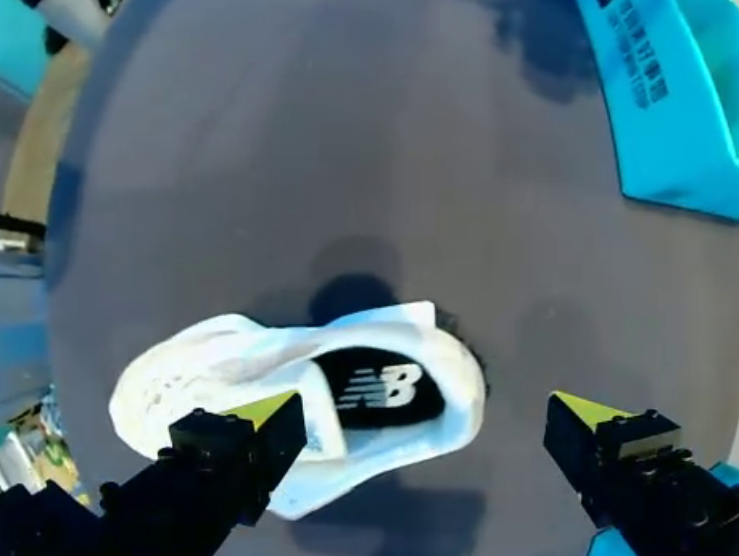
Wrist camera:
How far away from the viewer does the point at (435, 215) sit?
Roughly 26.3 centimetres
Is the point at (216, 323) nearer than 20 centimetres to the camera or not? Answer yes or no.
No
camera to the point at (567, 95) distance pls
Roughly 26.8 centimetres
